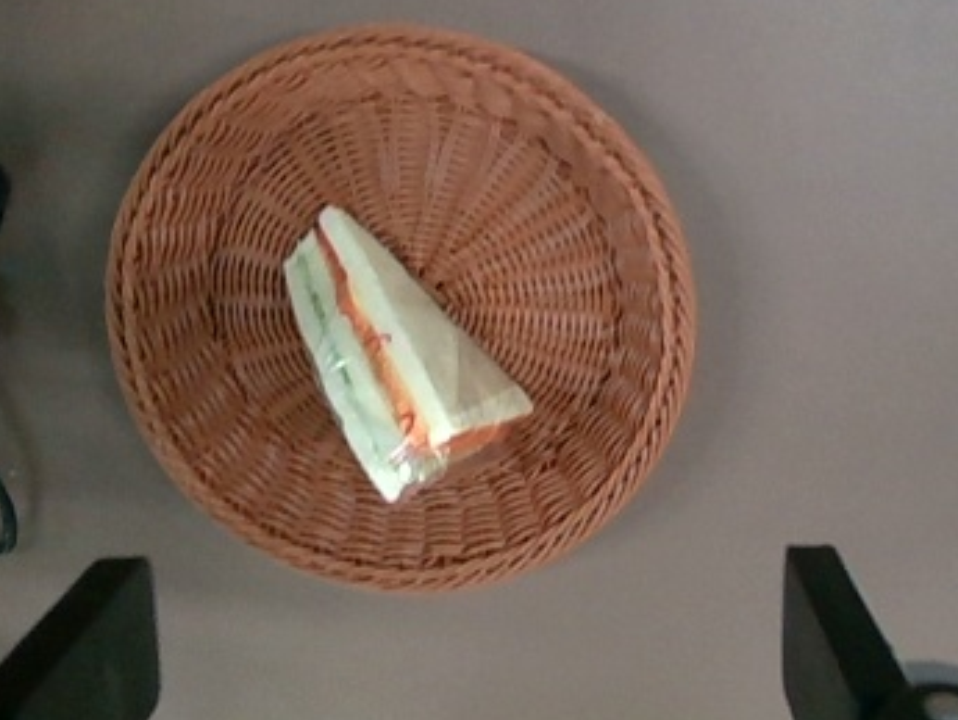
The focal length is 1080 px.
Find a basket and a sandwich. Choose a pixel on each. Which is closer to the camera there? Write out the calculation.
Basket: pixel (217, 193), depth ~ 55.1 cm
Sandwich: pixel (395, 357), depth ~ 49.1 cm
Comparison: 49.1 < 55.1
Closer to the camera: sandwich
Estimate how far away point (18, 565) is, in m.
0.625
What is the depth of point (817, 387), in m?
0.598
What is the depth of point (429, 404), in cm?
47.5
